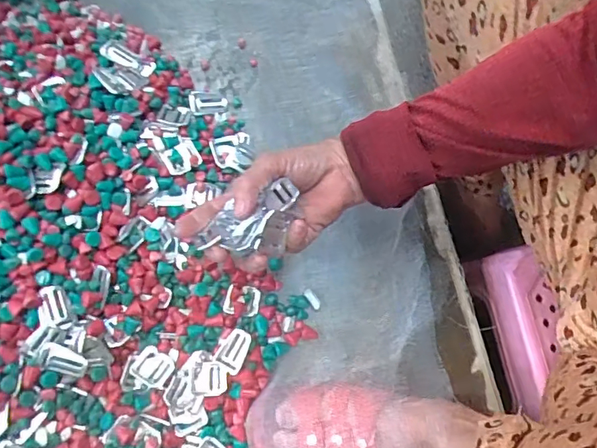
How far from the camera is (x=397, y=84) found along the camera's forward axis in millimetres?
545

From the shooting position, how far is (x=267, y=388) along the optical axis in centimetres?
44.7

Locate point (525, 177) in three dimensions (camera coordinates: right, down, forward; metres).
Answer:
(0.202, -0.042, 0.421)

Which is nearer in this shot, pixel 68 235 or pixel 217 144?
pixel 68 235

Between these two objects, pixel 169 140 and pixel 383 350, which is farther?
pixel 169 140

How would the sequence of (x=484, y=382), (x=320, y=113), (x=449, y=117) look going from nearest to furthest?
(x=449, y=117), (x=484, y=382), (x=320, y=113)

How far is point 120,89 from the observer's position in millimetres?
492

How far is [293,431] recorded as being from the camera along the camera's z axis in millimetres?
426

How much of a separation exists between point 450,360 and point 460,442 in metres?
0.14

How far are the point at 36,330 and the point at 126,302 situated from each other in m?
0.08

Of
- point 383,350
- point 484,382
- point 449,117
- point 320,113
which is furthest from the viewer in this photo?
point 320,113

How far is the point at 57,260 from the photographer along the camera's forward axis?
428 mm

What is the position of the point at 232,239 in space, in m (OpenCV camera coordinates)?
(-0.047, 0.011, 0.341)

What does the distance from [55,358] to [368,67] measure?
0.44 metres

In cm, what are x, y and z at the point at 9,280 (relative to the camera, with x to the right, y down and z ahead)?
(-25.2, 4.9, 41.3)

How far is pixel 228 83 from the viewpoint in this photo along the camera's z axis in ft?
1.79

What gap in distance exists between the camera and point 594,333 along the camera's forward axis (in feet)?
1.20

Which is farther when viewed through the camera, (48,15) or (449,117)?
(48,15)

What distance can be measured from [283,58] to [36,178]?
29.8cm

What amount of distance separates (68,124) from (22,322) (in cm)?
19.3

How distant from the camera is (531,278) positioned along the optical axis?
491 millimetres

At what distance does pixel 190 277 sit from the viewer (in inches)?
18.66

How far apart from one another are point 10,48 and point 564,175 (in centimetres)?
55.7
